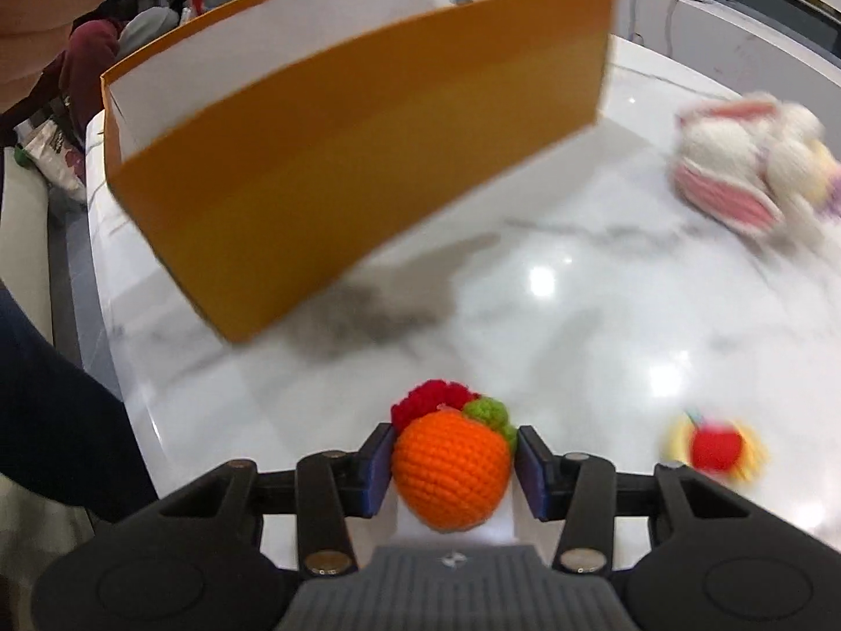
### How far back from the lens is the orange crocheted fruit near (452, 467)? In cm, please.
12.1 centimeters

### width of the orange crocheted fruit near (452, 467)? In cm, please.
3.7 centimeters

